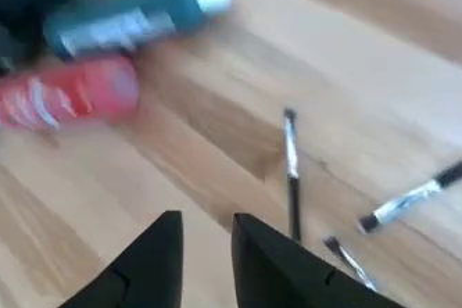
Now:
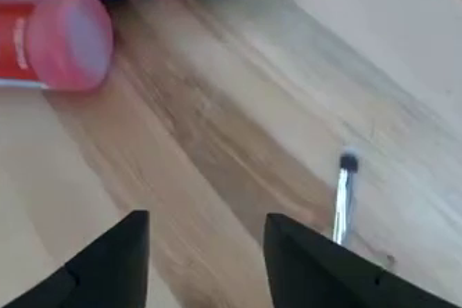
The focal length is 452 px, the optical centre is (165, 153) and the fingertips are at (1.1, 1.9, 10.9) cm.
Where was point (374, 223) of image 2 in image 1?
[310, 144]
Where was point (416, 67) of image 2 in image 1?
[319, 54]
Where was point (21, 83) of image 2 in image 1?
[88, 119]
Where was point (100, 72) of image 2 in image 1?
[136, 98]
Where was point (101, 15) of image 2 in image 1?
[129, 63]
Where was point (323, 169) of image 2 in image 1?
[279, 122]
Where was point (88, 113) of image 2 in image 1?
[134, 124]
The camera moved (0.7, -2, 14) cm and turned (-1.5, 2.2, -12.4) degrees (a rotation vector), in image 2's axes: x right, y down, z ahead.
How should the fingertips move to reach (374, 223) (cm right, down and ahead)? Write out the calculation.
In image 1: (310, 144)
Lens distortion: small
Without the rotation = (310, 144) rotated by (1.5, -2.2, 12.4) degrees = (291, 162)
Disparity in x = 291 - 374 = -83 px
Pixels from centre = 291 - 165 = 126 px
Depth = (focal length * move right - pixels from centre * move ahead) / disparity = (452 * 0.7 - 126 * 14) / (-83) = (316.4 - 1764) / (-83) = -1447.6 / (-83) = 17.4 cm
Right of the camera = (x - centre x) * depth / focal length = (374 - 165) * 17.4 / 452 = 8.0 cm
Down from the camera = (y - centre y) * depth / focal length = (223 - 153) * 17.4 / 452 = 2.7 cm
From the fingertips = (right, down, depth) - fingertips = (8.0, 2.7, 17.4) - (1.1, 1.9, 10.9) = (6.9, 0.8, 6.5) cm
Would closing now pinch that exact spot? no
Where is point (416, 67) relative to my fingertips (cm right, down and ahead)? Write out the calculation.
In image 1: (319, 54)
Lens distortion: small
Without the rotation = (319, 54) rotated by (1.5, -2.2, 12.4) degrees = (319, 76)
Disparity in x = 319 - 416 = -97 px
Pixels from centre = 319 - 165 = 154 px
Depth = (focal length * move right - pixels from centre * move ahead) / disparity = (452 * 0.7 - 154 * 14) / (-97) = (316.4 - 2156) / (-97) = -1839.6 / (-97) = 19.0 cm
Right of the camera = (x - centre x) * depth / focal length = (416 - 165) * 19.0 / 452 = 10.6 cm
Down from the camera = (y - centre y) * depth / focal length = (67 - 153) * 19.0 / 452 = -3.6 cm
From the fingertips = (right, down, depth) - fingertips = (10.6, -3.6, 19.0) - (1.1, 1.9, 10.9) = (9.5, -5.5, 8.1) cm
Would closing now pinch that exact spot? no
